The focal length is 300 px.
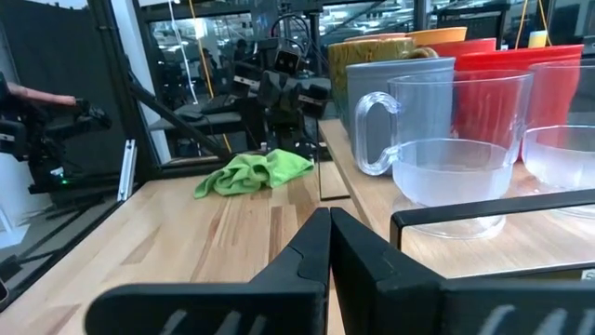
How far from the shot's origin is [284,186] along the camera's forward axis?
26.59 inches

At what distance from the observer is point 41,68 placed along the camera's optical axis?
2698 mm

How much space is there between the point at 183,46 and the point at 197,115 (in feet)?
8.811

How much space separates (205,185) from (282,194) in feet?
0.601

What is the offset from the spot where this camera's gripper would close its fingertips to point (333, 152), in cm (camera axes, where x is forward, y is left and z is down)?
(24.0, -2.4, -3.6)

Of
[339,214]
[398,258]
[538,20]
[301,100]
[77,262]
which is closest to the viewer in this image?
[398,258]

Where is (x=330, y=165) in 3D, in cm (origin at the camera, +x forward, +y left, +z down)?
(78.4, -7.0, -0.6)

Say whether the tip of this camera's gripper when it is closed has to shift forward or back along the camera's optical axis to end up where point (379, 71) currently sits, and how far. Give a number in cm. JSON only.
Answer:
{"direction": "forward", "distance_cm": 11.8}

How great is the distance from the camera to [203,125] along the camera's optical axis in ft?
4.121

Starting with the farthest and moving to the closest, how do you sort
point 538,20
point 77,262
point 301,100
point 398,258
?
point 538,20, point 301,100, point 77,262, point 398,258

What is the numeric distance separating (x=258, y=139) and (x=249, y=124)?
0.245 feet

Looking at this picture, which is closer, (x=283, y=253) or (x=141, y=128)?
(x=283, y=253)

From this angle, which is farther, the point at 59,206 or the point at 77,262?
the point at 59,206

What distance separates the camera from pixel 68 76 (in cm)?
288.0

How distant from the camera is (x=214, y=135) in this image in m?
1.303

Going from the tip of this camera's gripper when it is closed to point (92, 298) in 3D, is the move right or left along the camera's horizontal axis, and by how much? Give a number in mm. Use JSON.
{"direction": "left", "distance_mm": 277}

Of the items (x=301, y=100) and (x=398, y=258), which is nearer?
(x=398, y=258)

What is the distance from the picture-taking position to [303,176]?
2.370 ft

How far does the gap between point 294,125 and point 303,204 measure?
0.797ft

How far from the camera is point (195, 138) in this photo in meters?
0.789

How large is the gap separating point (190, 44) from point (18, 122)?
3.159m

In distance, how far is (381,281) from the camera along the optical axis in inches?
2.29

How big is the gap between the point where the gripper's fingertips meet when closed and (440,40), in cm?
40.3

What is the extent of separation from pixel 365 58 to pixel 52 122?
90.4cm

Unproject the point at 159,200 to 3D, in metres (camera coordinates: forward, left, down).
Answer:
(0.665, 0.319, 0.073)

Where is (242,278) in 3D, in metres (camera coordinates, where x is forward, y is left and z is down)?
(0.388, 0.079, 0.143)

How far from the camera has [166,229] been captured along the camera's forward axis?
0.533m
